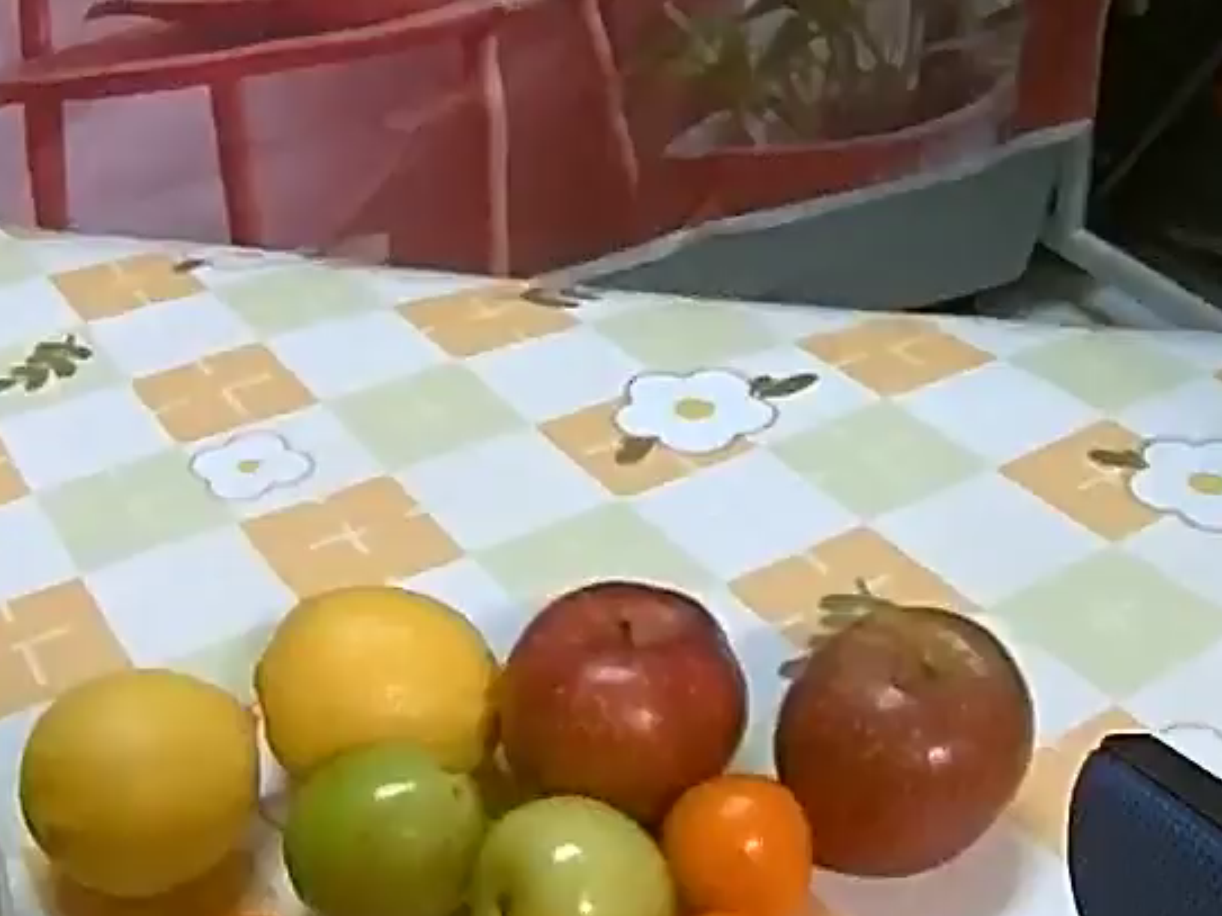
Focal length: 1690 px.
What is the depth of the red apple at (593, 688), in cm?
41.0
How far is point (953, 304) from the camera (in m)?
1.536
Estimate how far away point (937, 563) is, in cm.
50.7
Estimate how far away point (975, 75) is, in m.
1.390
